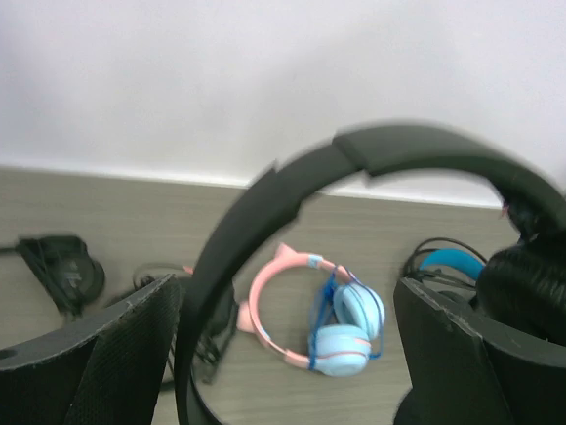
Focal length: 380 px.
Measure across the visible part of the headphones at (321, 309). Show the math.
True size: about 17.5 cm
Endpoints: (291, 365), (344, 268)
Size in pixels = sqrt((344 - 291)^2 + (365 - 268)^2) = 111 px
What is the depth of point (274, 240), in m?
0.67
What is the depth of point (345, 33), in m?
0.50
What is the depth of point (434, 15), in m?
0.49
